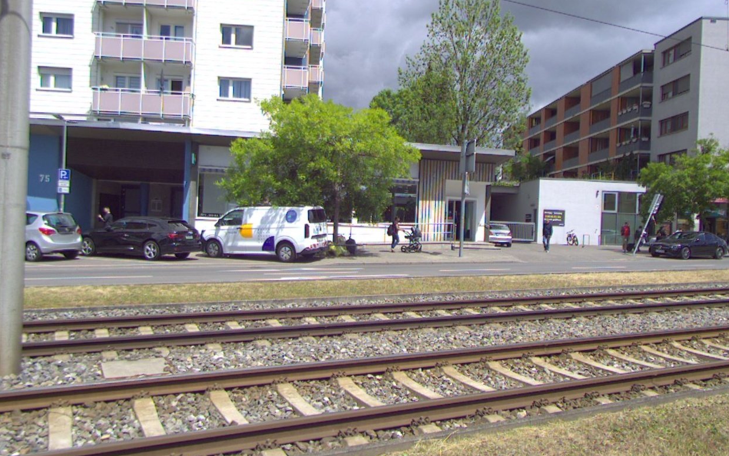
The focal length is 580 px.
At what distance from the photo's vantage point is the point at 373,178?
24.3 meters

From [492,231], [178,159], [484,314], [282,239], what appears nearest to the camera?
[484,314]

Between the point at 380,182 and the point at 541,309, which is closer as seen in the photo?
the point at 541,309

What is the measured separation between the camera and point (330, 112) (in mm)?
21609

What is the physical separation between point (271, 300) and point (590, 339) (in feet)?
17.0

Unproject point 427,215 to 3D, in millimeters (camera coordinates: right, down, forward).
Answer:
(3278, -652, 30375)

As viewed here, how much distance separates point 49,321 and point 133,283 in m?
3.13

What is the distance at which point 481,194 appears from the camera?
1298 inches

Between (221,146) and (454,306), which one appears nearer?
(454,306)

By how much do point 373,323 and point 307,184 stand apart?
1471 cm

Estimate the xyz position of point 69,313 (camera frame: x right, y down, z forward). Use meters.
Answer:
(-4.39, 1.22, 8.48)

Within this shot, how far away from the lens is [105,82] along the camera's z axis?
30740 mm

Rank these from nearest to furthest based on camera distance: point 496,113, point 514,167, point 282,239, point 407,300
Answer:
point 407,300 → point 282,239 → point 496,113 → point 514,167

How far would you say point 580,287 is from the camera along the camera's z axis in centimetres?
1385

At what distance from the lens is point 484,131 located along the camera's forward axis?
45761 millimetres

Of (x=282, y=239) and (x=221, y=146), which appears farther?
(x=221, y=146)

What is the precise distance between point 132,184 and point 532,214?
31.0 m

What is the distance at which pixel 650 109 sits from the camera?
166 ft

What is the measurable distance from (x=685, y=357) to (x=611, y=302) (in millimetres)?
3672

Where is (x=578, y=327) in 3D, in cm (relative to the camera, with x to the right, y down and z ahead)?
(324, 145, 895)

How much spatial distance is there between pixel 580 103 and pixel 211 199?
155 ft

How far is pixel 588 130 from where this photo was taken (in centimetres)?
6010

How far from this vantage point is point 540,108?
74.9 m
